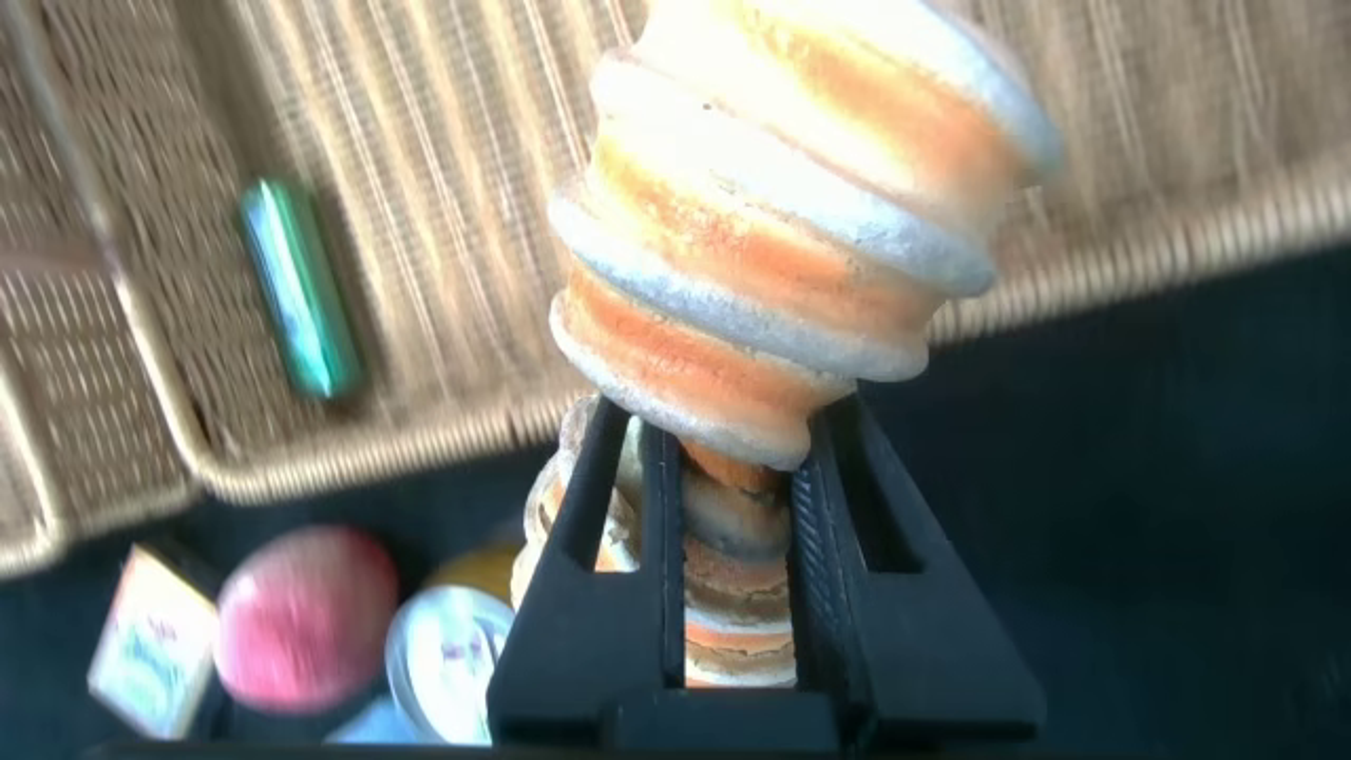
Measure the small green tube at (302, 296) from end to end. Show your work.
Real size ~ 8.8 cm
Opposite edges: (266, 180), (334, 398)
Size in pixels = sqrt((334 - 266)**2 + (398 - 180)**2) = 228 px
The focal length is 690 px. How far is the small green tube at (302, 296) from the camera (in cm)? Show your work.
Distance from the camera = focal length * real size / size in pixels = 690 * 8.8 / 228 = 26.6 cm
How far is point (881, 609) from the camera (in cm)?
7.6
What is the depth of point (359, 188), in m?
0.276
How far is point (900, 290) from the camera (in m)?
0.088
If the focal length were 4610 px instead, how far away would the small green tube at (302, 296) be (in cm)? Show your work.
Distance from the camera = focal length * real size / size in pixels = 4610 * 8.8 / 228 = 177.9 cm
